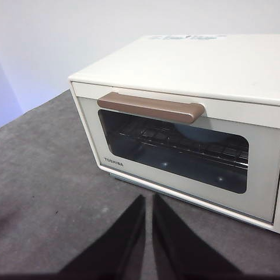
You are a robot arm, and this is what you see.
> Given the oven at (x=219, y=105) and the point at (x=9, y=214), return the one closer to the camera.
Going with the oven at (x=219, y=105).
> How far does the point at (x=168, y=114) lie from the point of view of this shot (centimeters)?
Roughly 27.6 cm.
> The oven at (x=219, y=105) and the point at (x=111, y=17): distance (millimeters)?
The distance is about 587 mm.
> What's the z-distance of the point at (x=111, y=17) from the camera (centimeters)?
Close to 73.7 cm.
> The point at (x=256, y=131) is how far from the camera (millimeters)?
Depth: 256 mm.
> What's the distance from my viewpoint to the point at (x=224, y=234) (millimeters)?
Roughly 356 mm.
